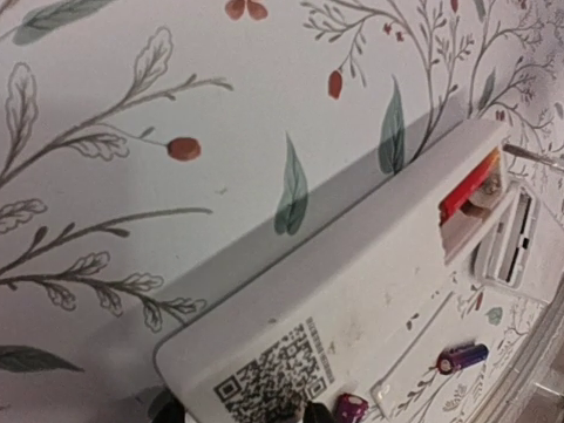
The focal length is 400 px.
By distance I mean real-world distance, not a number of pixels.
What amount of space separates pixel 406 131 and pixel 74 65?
10.6 centimetres

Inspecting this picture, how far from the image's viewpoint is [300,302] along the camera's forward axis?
0.285 feet

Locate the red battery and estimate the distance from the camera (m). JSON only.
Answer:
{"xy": [469, 184], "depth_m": 0.121}

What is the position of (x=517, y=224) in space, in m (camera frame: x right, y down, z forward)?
(0.123, 0.006, 0.185)

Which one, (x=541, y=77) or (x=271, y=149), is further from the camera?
(x=541, y=77)

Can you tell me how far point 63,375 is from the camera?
79mm

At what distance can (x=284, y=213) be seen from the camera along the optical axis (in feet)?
0.35

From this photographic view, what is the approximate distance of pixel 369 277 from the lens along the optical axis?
0.10 meters

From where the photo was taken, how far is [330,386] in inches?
3.81

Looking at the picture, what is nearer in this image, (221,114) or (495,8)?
(221,114)

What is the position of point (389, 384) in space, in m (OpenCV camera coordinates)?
(0.047, 0.073, 0.156)

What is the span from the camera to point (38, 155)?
0.07 meters

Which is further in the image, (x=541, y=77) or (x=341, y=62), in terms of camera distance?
(x=541, y=77)

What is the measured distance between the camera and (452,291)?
0.562ft

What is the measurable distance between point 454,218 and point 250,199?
7.2 centimetres

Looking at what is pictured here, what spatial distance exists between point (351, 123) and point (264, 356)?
71 millimetres

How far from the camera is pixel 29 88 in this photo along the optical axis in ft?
0.22

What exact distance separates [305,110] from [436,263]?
5.9 cm
